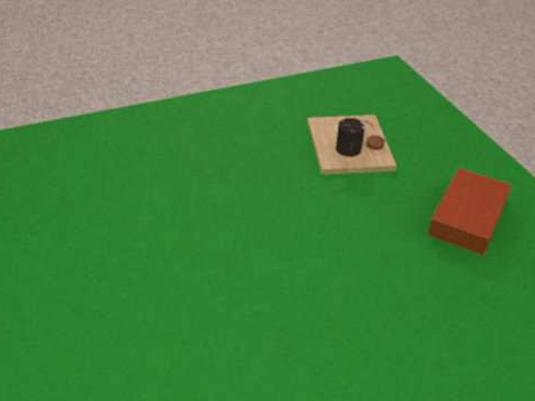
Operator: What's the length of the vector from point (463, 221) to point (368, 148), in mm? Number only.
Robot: 240
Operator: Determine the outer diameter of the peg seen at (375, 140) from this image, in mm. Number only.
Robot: 32
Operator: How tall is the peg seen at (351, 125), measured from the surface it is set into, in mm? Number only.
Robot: 51
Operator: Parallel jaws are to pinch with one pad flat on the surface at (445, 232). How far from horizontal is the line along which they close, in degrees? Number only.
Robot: 0
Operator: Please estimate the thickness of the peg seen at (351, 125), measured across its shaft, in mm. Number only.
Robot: 46
